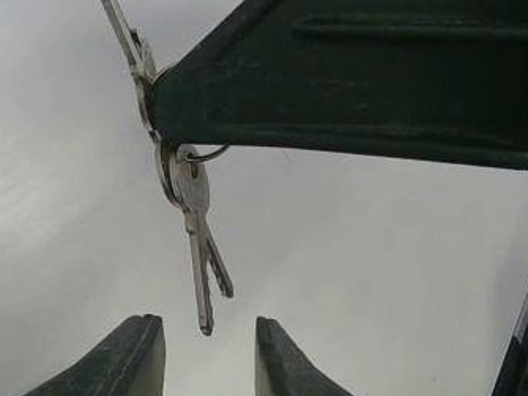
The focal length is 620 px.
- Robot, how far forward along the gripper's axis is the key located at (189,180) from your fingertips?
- 31 millimetres
